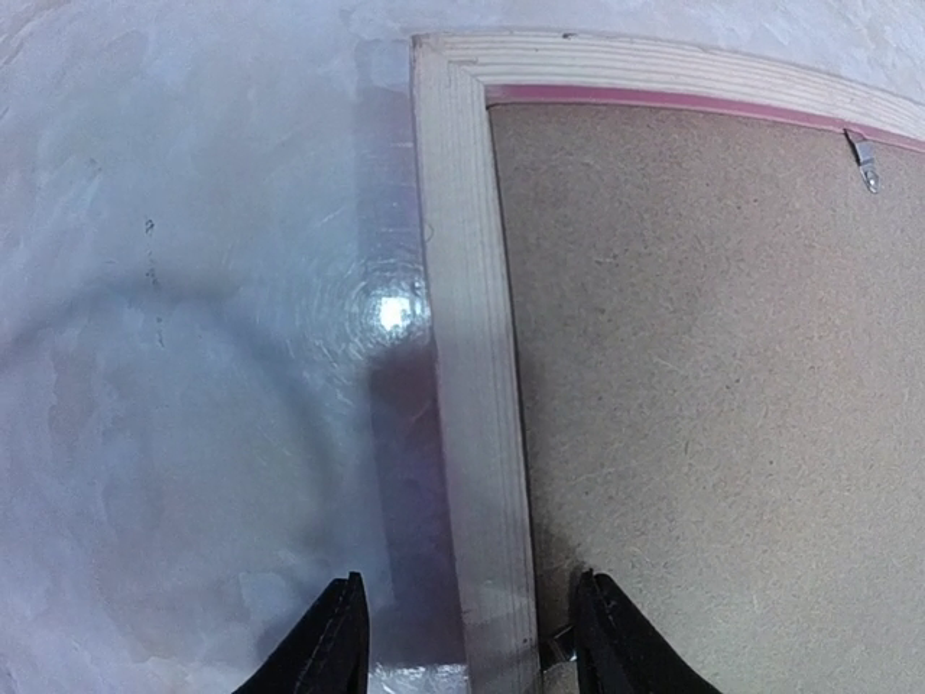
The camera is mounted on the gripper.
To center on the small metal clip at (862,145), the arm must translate right.
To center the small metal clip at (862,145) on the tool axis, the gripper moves 11.6 centimeters to the right and 9.2 centimeters up.
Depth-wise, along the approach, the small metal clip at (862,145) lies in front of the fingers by 6.2 centimeters.
